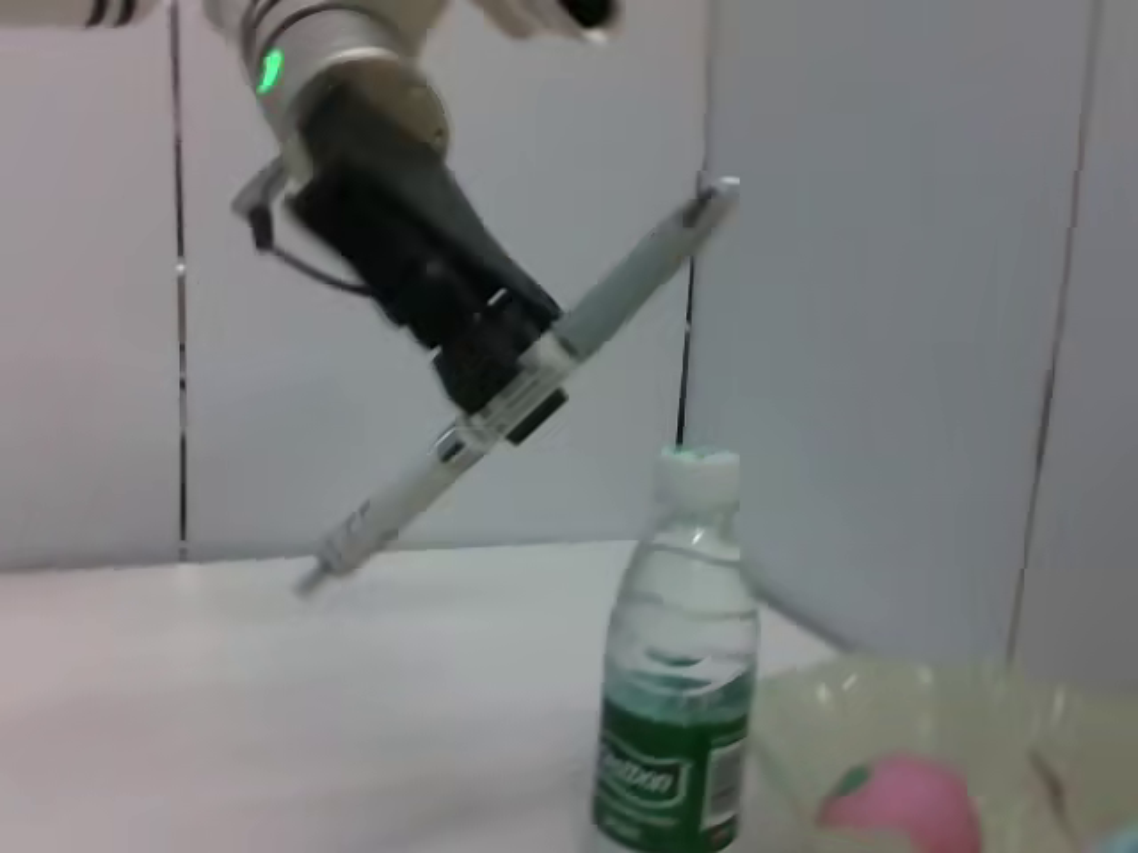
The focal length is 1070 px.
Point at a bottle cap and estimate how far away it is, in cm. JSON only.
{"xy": [697, 480], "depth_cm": 39.8}
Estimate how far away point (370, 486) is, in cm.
84.3
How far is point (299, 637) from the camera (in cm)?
66.8
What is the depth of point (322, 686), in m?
0.600
